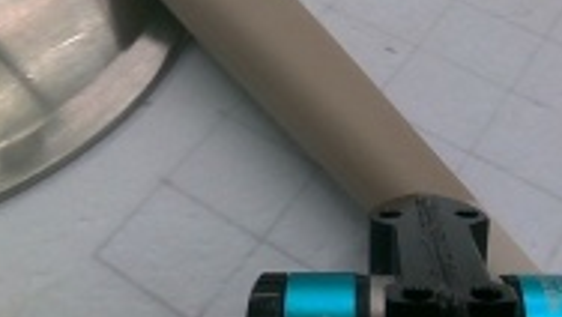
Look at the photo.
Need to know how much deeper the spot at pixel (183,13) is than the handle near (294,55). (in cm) 2.5 cm.
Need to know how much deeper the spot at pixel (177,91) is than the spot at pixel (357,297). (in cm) 7.1 cm.
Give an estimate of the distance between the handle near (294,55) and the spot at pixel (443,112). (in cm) 3.8 cm.
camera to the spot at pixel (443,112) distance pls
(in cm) 13.8 cm.
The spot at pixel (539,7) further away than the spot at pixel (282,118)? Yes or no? Yes.
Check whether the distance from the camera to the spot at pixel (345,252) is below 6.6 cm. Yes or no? No.
